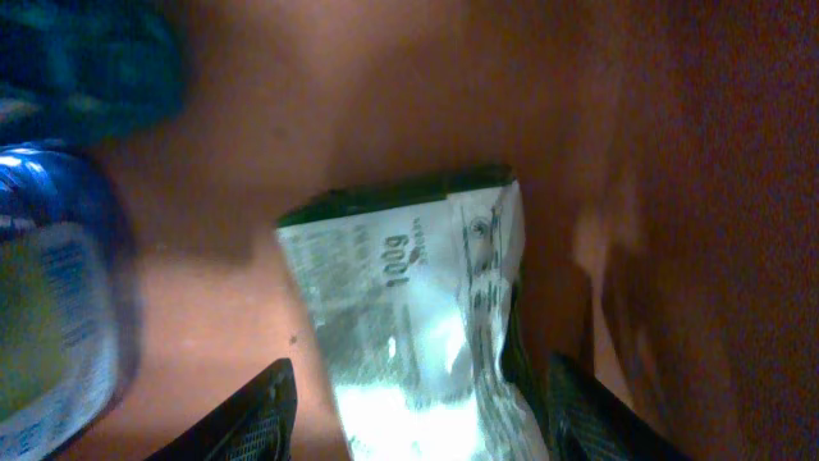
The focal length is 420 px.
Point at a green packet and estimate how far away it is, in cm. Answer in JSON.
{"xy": [405, 249], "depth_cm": 8.8}
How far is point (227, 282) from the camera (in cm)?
12.7
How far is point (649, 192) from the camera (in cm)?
11.4
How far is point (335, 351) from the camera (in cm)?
9.5
